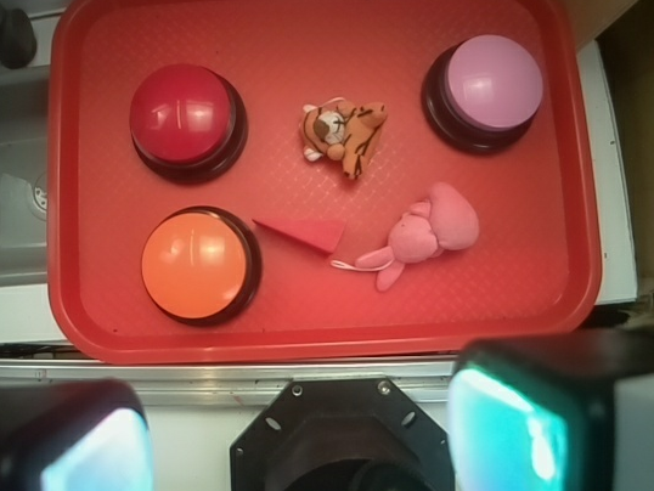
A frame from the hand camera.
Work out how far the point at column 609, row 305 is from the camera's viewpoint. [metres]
Roughly 0.326 m.
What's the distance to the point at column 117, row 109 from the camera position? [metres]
Roughly 0.306 m.
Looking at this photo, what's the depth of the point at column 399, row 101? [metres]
Roughly 0.323 m.
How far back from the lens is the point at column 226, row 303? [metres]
Roughly 0.270 m.
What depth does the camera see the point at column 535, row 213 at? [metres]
Roughly 0.323 m.
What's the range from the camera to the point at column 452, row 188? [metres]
Roughly 0.296 m.
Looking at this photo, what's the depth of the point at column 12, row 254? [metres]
Roughly 0.296 m.
